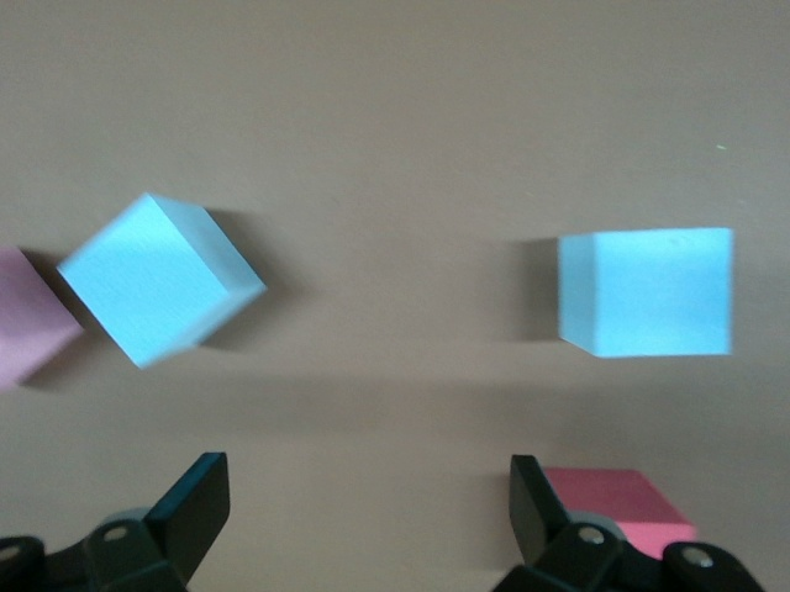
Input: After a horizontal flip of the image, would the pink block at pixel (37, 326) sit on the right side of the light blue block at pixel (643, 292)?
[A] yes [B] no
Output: A
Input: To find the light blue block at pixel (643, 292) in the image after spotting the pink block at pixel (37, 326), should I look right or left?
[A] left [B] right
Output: B
